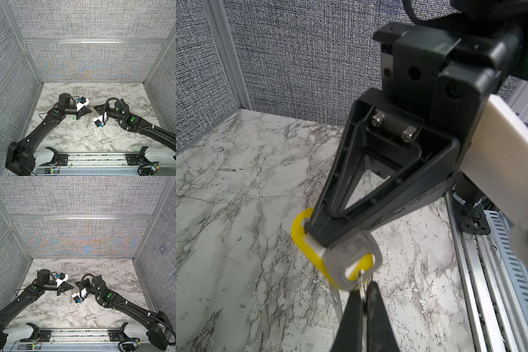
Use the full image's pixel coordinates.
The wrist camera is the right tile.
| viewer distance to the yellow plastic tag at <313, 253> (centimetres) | 10 |
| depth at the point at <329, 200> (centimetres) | 11 |
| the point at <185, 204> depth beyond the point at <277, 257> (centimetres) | 7 |
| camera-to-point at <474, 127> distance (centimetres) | 9 |
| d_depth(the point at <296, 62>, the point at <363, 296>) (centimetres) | 60 |
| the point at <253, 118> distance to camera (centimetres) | 71 |
